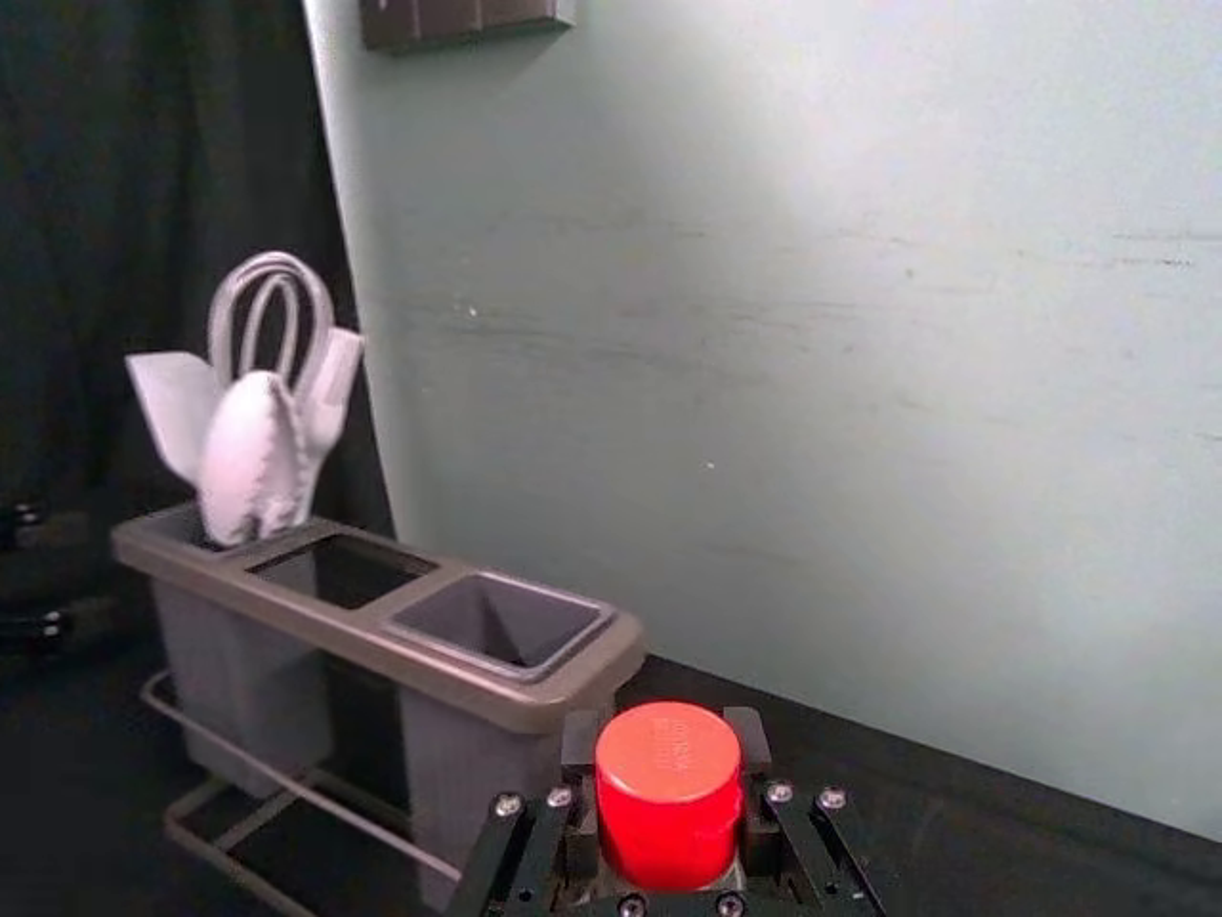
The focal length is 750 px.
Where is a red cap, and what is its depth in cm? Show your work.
Location: (669, 759)
Edges: (598, 795), (741, 795)
Size in pixels = 741 − 598 = 143 px
True size ≈ 2.5 cm
Depth = focal length × true size ÷ size in pixels = 750 × 2.5 ÷ 143 = 13.1 cm
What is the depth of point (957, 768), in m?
0.419
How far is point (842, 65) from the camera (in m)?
0.627
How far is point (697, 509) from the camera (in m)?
0.821
